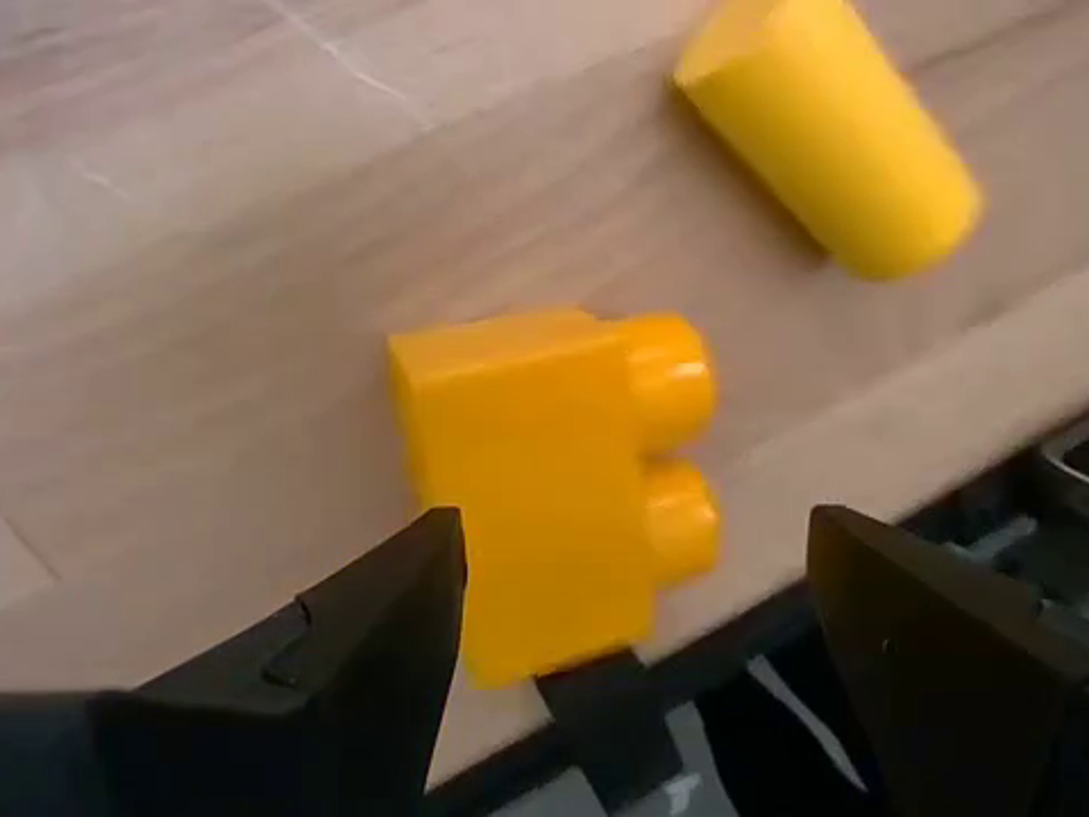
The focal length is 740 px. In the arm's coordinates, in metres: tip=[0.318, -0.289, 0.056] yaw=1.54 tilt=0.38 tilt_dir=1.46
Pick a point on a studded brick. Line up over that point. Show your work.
Studded brick: pixel (552, 482)
Where the gripper would land: (577, 486)
Offset right in the image ≈ -0.004 m
Offset up in the image ≈ 0.002 m
Image right, in the arm's axes = (cos(yaw), sin(yaw)) = (cos(1.54), sin(1.54)) = (0.031, 1.000)
Image up, in the arm's axes = (-sin(yaw), cos(yaw)) = (-1.000, 0.031)
Move = offset right · image right + offset up · image up = -0.004 · (0.031, 1.000) + 0.002 · (-1.000, 0.031) = (-0.002, -0.004) m
Goal = tip + move = (0.318, -0.289) + (-0.002, -0.004) = (0.316, -0.293) m
Length of the move = √((-0.002)² + (-0.004)²) = 0.004 m
Already lined up (within 0.02 m)? 0.004 < 0.02, so yes
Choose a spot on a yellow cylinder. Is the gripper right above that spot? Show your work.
Yellow cylinder: pixel (829, 132)
Where the gripper would land: (577, 486)
Offset right in the image ≈ 0.051 m
Offset up in the image ≈ 0.058 m
Image right, in the arm's axes = (cos(yaw), sin(yaw)) = (cos(1.54), sin(1.54)) = (0.031, 1.000)
Image up, in the arm's axes = (-sin(yaw), cos(yaw)) = (-1.000, 0.031)
Move = offset right · image right + offset up · image up = 0.051 · (0.031, 1.000) + 0.058 · (-1.000, 0.031) = (-0.056, 0.053) m
Goal = tip + move = (0.318, -0.289) + (-0.056, 0.053) = (0.262, -0.236) m
Length of the move = √((-0.056)² + 0.053²) = 0.077 m
Lined up (within 0.02 m)? 0.077 ≥ 0.02, so no
